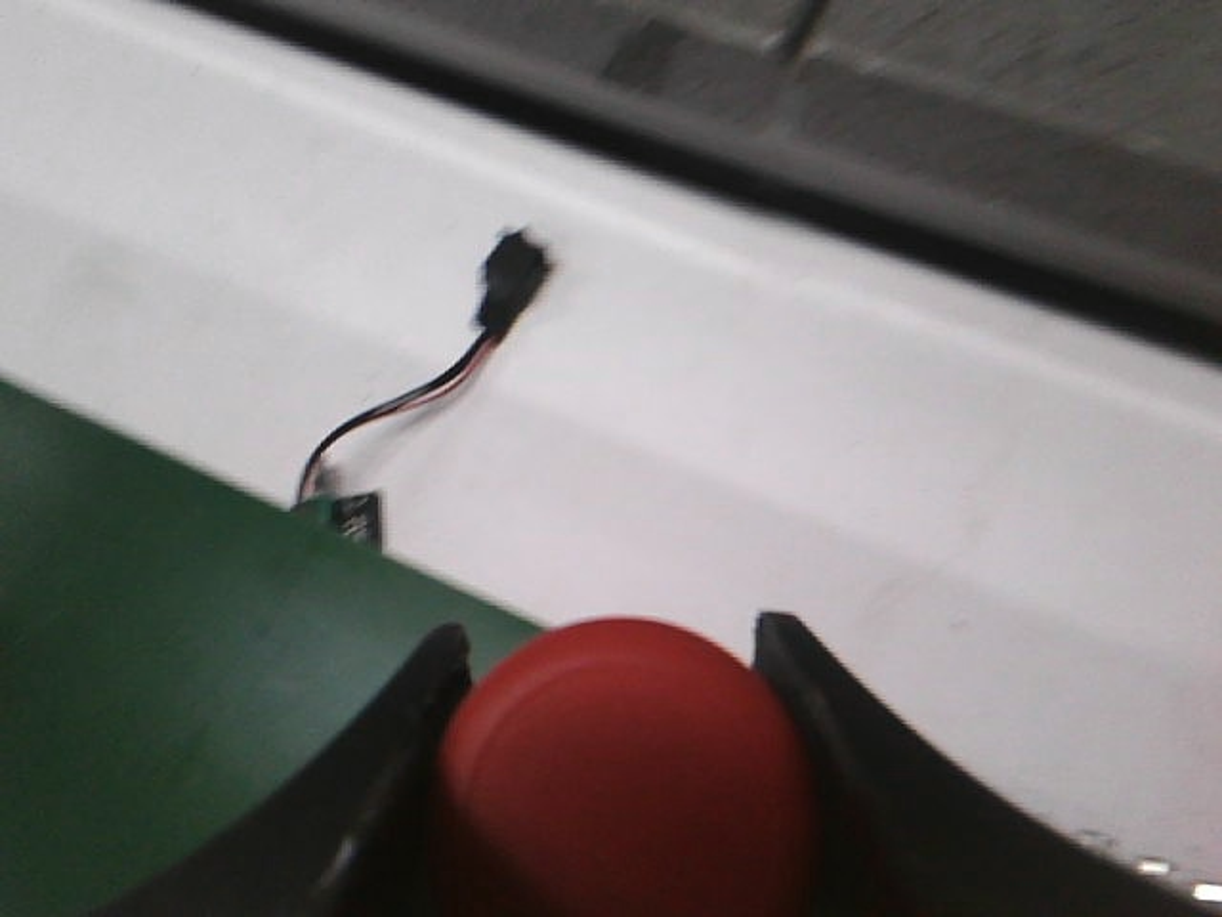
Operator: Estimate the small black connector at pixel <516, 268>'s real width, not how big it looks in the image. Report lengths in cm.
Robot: 2.2 cm.
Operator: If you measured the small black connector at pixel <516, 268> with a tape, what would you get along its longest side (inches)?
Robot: 1.4 in.
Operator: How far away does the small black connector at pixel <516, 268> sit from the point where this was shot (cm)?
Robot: 35.4 cm.
